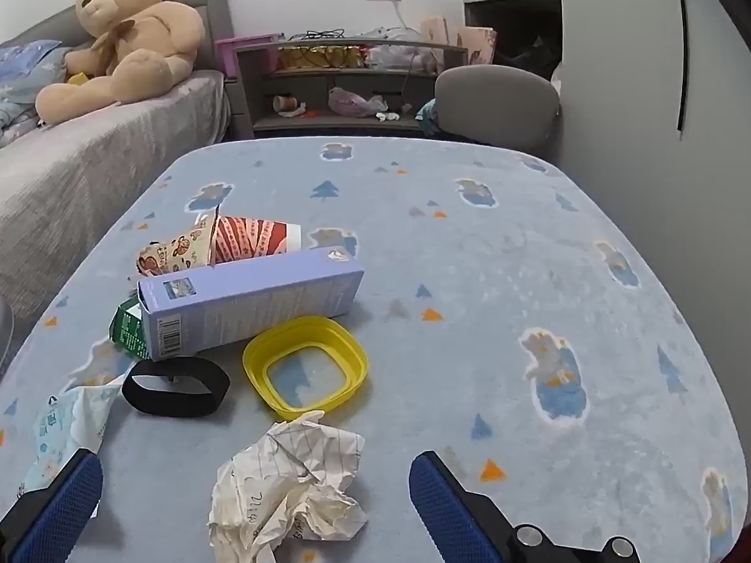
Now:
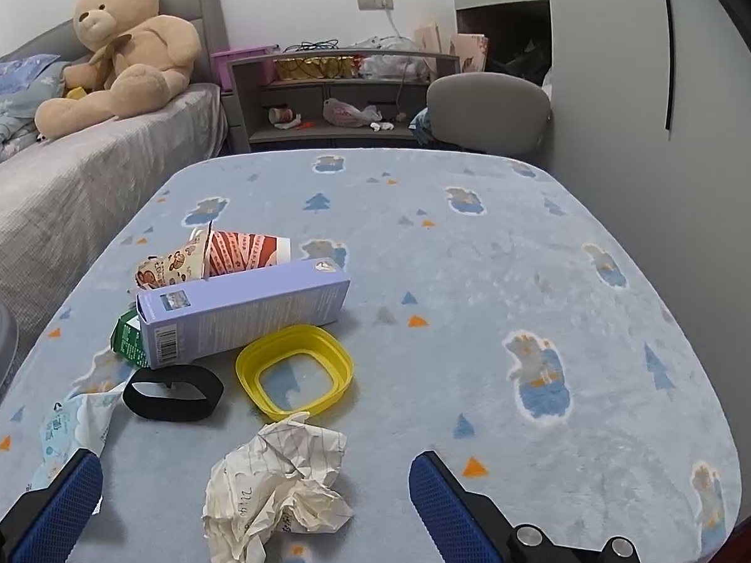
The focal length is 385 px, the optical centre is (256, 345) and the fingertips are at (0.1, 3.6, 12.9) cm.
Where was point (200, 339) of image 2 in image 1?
[206, 330]
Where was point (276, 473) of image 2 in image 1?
[288, 477]
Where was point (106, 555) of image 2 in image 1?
[105, 560]
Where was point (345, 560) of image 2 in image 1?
out of view
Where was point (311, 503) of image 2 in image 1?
[326, 510]
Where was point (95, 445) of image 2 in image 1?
[92, 442]
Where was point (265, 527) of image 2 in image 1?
[276, 536]
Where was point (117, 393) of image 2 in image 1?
[115, 387]
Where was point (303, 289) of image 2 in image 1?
[314, 279]
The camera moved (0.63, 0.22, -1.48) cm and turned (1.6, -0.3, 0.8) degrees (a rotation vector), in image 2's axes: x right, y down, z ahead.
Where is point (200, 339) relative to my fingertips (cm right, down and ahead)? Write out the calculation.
Match in image 1: (206, 330)
Lens distortion: small
With the camera's turn undone = (206, 330) rotated by (-1.6, 0.3, -0.8) degrees = (208, 341)
Shift in x = 208 − 200 = 8 px, too small to triangulate
Estimated depth ≈ 24.9 cm
Right of the camera = (x − centre x) × depth ÷ focal length = (200 − 256) × 24.9 ÷ 385 = -3.6 cm
Down from the camera = (y − centre y) × depth ÷ focal length = (339 − 345) × 24.9 ÷ 385 = -0.4 cm
From the fingertips = (right, down, depth) − fingertips = (-3.6, -0.4, 24.9) − (0.1, 3.6, 12.9) = (-3.7, -4.0, 12.0) cm
Between the fingers? no
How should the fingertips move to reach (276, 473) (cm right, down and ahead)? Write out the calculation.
Match in image 1: (288, 477)
Lens distortion: small
With the camera's turn undone = (288, 477) rotated by (-1.6, 0.3, -0.8) degrees = (292, 489)
Shift in x = 292 − 276 = 16 px
Pixels from centre = 292 − 256 = 36 px
Depth = (focal length × move right − pixels from centre × move ahead) ÷ shift = (385 × 0.63 − 36 × (-1.48)) ÷ 16 = (242.55 − (-53.28)) ÷ 16 = 295.83 ÷ 16 = 18.5 cm
Right of the camera ≈ 1.0 cm
Down from the camera ≈ 6.4 cm
From the fingertips = (right, down, depth) − fingertips = (1.0, 6.4, 18.5) − (0.1, 3.6, 12.9) = (0.9, 2.8, 5.6) cm
Between the fingers? no
